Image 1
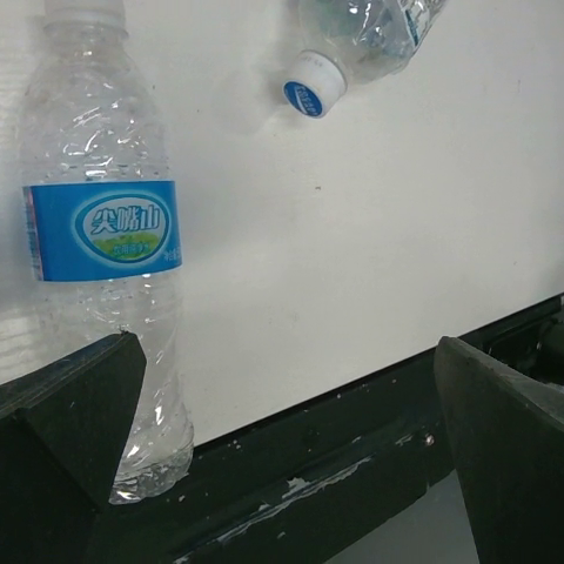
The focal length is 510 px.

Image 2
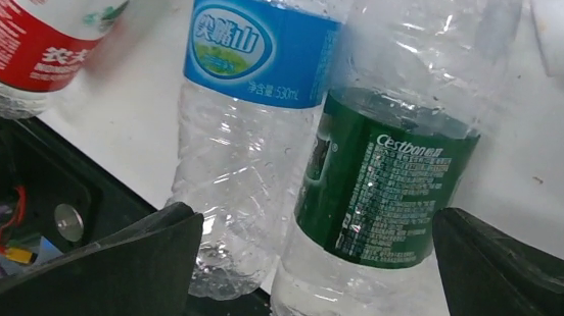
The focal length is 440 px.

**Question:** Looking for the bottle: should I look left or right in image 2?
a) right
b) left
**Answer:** a

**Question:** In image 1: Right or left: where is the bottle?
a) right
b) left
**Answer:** b

